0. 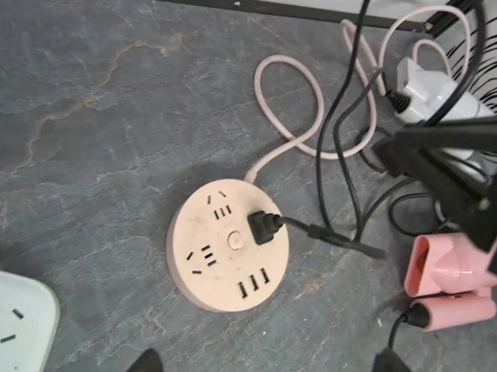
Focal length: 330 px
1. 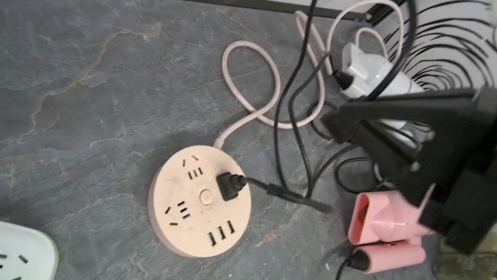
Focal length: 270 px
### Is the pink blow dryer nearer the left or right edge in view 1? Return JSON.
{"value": "right"}

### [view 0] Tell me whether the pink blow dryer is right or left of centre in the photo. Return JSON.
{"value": "right"}

